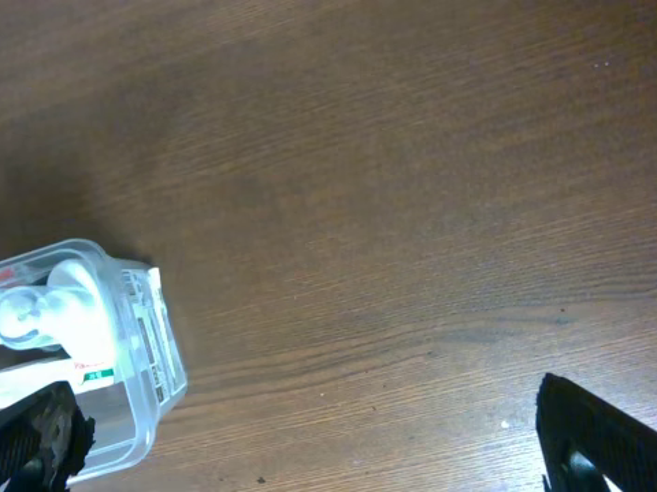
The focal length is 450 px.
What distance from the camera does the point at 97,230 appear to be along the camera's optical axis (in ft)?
1.124

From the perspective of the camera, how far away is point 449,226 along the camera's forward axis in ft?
1.102

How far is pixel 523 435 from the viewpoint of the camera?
327 mm

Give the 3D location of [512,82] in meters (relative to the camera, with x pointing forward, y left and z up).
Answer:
(0.340, -0.136, 0.121)

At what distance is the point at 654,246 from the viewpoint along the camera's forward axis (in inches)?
13.03

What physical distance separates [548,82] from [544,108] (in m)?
0.020

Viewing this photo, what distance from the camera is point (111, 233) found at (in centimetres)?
34.2

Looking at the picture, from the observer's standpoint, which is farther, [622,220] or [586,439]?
[622,220]

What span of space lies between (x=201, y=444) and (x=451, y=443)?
0.608ft

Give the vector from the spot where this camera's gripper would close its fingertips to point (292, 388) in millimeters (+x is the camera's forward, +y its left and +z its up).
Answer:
(239, 19, -73)

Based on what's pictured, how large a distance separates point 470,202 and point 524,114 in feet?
0.253

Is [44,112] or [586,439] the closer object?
[586,439]

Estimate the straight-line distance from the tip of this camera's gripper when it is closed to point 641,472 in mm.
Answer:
60

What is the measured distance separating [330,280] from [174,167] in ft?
0.500

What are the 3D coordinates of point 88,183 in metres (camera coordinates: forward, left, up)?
(0.345, 0.196, 0.051)

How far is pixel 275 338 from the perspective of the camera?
0.335 meters

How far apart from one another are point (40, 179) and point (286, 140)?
8.16 inches

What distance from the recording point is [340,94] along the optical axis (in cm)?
34.3

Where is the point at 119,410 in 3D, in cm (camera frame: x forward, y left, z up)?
(33.5, 16.4, -13.0)

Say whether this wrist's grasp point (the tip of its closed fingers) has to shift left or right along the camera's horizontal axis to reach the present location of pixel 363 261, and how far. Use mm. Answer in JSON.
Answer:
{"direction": "right", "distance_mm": 34}

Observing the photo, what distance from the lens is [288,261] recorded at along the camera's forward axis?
0.338m

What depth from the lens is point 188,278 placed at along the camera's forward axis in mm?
339

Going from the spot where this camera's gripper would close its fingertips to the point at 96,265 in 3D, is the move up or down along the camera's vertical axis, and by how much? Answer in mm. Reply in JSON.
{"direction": "up", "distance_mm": 23}

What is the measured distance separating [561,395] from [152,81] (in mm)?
360

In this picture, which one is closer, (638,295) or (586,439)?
(586,439)
